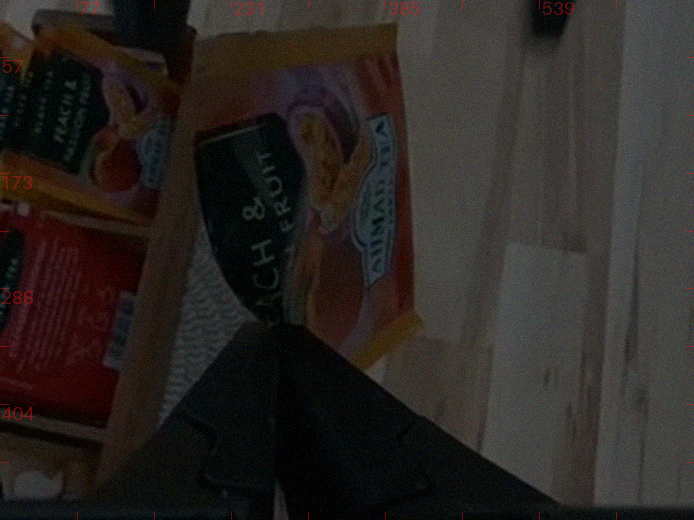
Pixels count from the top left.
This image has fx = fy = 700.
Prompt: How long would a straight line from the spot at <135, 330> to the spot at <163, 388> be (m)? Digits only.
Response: 0.049

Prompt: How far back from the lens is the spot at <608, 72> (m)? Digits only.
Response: 0.354

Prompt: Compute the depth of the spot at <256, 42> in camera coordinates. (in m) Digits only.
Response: 0.104

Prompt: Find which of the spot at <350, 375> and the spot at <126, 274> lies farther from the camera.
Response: spot at <126, 274>

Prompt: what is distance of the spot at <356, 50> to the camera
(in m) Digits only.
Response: 0.126

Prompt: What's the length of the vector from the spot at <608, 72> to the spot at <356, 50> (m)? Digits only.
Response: 0.262

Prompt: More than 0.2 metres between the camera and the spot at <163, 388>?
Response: yes

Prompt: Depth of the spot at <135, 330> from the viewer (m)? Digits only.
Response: 0.248

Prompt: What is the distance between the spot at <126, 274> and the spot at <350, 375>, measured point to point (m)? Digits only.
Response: 0.204

